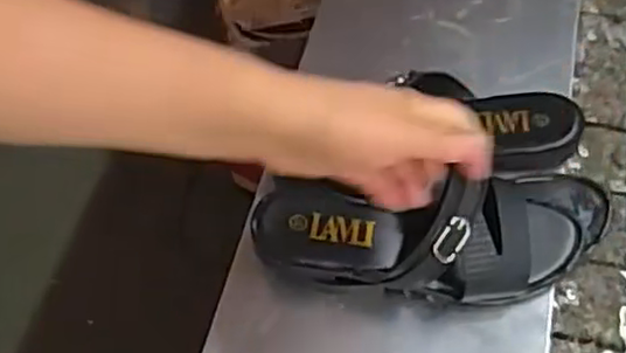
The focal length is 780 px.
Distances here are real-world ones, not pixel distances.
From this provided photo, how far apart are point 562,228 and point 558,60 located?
7.01 inches

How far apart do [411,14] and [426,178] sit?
0.895 feet

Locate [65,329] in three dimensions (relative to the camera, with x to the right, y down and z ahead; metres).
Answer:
(-0.442, 0.273, 1.418)

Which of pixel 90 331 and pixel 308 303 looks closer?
pixel 308 303

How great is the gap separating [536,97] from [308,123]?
0.296m

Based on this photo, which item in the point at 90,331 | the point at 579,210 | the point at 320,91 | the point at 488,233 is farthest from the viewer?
the point at 90,331

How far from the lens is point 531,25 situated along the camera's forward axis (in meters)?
0.702

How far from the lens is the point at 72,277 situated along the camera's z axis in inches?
56.77

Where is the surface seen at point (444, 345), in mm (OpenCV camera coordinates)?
(94, 121, 554)

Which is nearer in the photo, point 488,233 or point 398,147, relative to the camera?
point 398,147

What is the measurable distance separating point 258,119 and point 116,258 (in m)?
1.110

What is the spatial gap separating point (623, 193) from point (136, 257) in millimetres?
1013

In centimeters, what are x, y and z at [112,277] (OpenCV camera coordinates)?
(-36.6, 18.5, 144.3)

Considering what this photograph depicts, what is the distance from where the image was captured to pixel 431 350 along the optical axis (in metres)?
0.552

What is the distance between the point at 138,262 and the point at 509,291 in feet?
3.346

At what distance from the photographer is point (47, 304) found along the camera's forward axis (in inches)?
56.18

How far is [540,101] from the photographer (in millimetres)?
629

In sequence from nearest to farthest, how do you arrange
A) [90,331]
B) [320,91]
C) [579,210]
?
[320,91]
[579,210]
[90,331]

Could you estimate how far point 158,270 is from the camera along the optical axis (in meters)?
1.446

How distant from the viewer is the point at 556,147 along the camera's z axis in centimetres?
60.3

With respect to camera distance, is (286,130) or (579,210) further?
(579,210)

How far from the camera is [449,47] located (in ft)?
2.289

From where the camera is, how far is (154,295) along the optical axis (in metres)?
1.438
